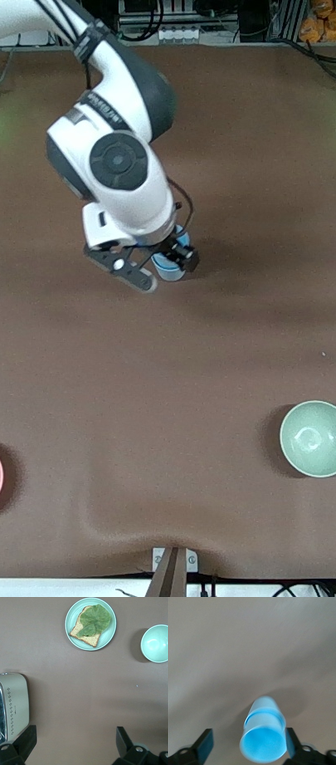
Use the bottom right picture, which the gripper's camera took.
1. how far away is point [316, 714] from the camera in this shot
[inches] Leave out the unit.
12.8
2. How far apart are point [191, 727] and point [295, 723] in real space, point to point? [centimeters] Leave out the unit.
27.1
